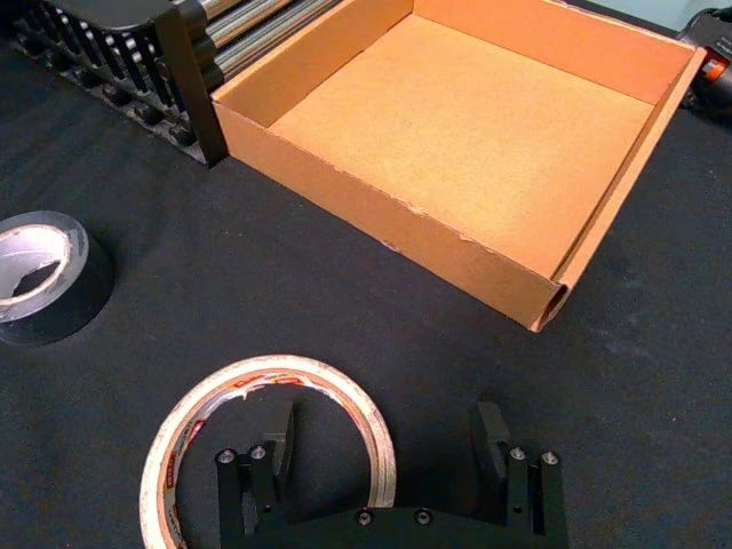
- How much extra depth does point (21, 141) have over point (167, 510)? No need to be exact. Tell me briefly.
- By about 11 cm.
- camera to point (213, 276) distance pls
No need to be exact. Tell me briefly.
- 22 cm or so.
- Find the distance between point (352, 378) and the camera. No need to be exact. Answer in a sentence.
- It's 19 cm away.
